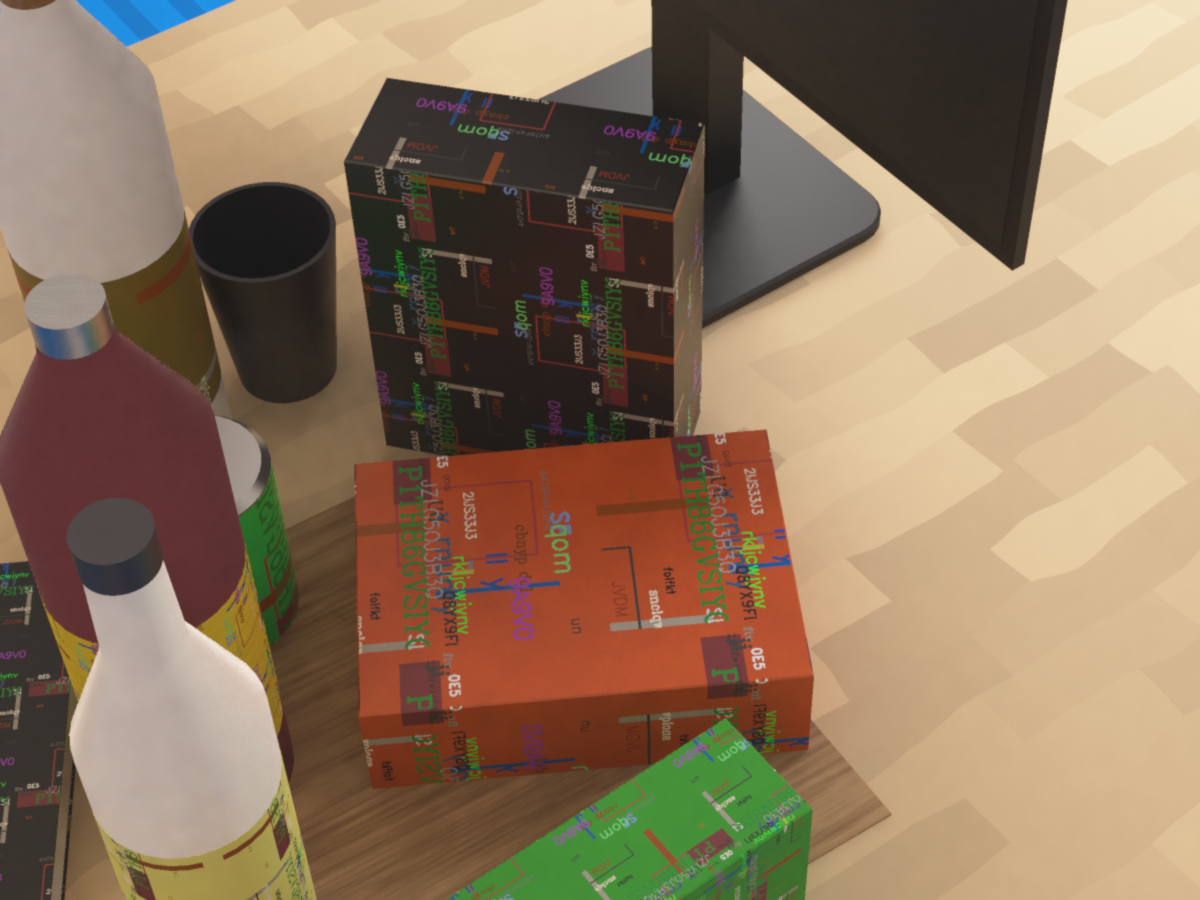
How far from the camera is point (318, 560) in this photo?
1.114 metres

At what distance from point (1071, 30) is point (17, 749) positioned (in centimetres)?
81.0

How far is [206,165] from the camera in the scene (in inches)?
52.31

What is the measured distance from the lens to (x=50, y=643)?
1054 mm

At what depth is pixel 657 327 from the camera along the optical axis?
41.19 inches

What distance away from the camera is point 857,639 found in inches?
42.23

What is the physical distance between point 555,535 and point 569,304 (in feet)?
0.371

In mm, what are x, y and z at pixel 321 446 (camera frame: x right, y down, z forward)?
(-152, -2, 1169)

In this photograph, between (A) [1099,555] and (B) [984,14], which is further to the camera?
(A) [1099,555]

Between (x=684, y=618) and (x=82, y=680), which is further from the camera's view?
(x=684, y=618)

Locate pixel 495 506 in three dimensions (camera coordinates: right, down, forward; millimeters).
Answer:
(-51, 28, 1055)

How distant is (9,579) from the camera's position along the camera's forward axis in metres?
1.081

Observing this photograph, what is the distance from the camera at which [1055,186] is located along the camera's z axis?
1.295 metres

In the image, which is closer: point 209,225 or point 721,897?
point 721,897

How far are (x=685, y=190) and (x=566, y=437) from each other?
173 mm

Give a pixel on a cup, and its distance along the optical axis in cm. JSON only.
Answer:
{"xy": [281, 309], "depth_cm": 112.7}

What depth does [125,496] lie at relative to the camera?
0.827 metres

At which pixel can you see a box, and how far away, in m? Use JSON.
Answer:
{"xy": [574, 608], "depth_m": 1.012}

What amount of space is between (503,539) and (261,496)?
0.391ft
